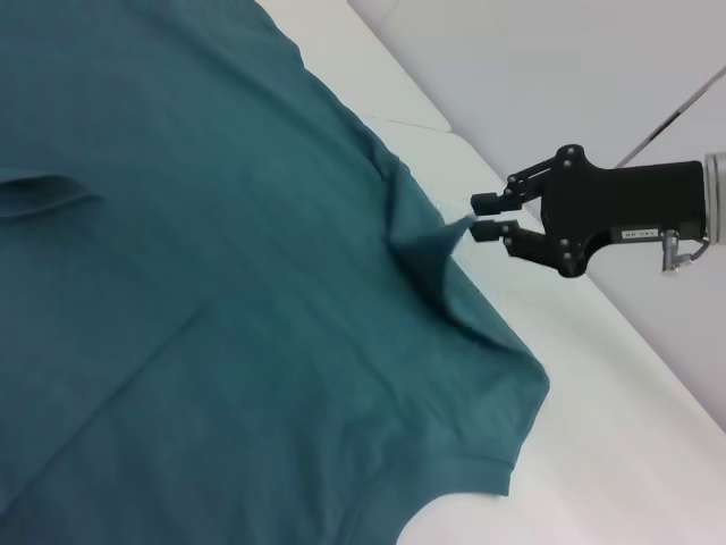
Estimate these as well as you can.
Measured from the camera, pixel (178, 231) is 38.6 cm away.
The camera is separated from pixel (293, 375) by 36.4 cm.
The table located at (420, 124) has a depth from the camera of 82.0 cm.
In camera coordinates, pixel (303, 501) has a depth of 31.1 cm.
